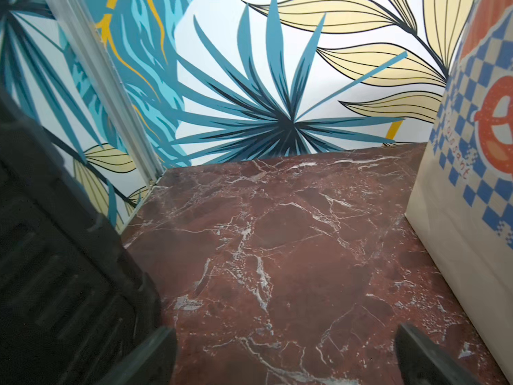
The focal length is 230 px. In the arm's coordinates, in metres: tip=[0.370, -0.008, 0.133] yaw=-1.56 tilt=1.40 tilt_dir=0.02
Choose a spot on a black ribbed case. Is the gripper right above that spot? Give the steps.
Black ribbed case: at (28, 248)
Spot straight below the gripper: below the image
Gap right in the image ≈ -0.130 m
Gap up in the image ≈ 0.035 m
Image right, in the arm's axes = (cos(yaw), sin(yaw)) = (cos(-1.56), sin(-1.56)) = (0.011, -1.000)
Image up, in the arm's axes = (-sin(yaw), cos(yaw)) = (1.000, 0.011)
Move = gap right × image right + gap up × image up = -0.130 × (0.011, -1.000) + 0.035 × (1.000, 0.011) = (0.034, 0.130) m
Target = tip + move = (0.370, -0.008) + (0.034, 0.130) = (0.404, 0.122) m
Length of the move = √(0.034² + 0.130²) = 0.134 m
Lined up (within 0.02 m)? 0.134 ≥ 0.02, so no
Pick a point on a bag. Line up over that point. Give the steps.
Bag: at (489, 248)
Spot straight below the gripper: below the image
Gap right in the image ≈ 0.143 m
Gap up in the image ≈ 0.065 m
Image right, in the arm's axes = (cos(yaw), sin(yaw)) = (cos(-1.56), sin(-1.56)) = (0.011, -1.000)
Image up, in the arm's axes = (-sin(yaw), cos(yaw)) = (1.000, 0.011)
Move = gap right × image right + gap up × image up = 0.143 × (0.011, -1.000) + 0.065 × (1.000, 0.011) = (0.067, -0.142) m
Target = tip + move = (0.370, -0.008) + (0.067, -0.142) = (0.437, -0.150) m
Length of the move = √(0.067² + (-0.142)²) = 0.157 m
Lined up already (within 0.02 m)? 0.157 ≥ 0.02, so no
